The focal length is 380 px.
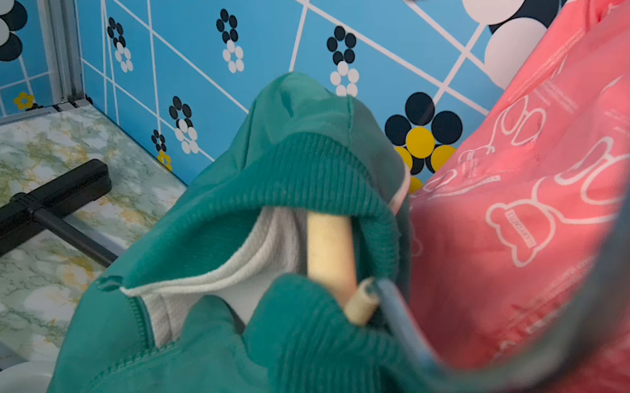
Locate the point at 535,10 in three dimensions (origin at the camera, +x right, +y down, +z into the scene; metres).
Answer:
(0.189, -0.147, 0.332)

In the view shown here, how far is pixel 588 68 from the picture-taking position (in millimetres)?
208

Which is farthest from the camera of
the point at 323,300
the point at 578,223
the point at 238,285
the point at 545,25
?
the point at 545,25

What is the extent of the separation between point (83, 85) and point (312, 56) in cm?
54.6

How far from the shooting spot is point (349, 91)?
0.46 m

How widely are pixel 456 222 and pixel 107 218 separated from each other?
1.718 feet

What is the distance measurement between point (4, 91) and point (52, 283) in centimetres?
40.5

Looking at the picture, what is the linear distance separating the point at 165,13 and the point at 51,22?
0.24 metres

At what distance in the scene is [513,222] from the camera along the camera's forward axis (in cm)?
17.6

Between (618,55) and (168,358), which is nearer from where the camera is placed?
(168,358)

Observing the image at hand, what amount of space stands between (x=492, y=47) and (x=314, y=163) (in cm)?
32.9

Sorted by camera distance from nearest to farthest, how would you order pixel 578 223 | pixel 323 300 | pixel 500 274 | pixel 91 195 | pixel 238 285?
pixel 323 300 → pixel 238 285 → pixel 578 223 → pixel 500 274 → pixel 91 195

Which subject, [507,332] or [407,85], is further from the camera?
[407,85]

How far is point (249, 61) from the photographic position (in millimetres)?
537

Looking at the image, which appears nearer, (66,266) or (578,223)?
(578,223)

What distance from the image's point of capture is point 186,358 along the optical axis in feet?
0.43

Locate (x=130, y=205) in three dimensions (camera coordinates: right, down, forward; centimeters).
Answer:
(-28.2, 1.5, 59.7)

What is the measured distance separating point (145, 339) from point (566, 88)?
9.68 inches

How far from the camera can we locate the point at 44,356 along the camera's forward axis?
0.41 m

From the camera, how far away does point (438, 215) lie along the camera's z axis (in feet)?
0.71

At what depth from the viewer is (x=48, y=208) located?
0.50 m

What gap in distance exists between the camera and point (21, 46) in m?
0.68

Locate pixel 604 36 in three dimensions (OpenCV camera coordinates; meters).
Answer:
(0.164, -0.084, 0.217)
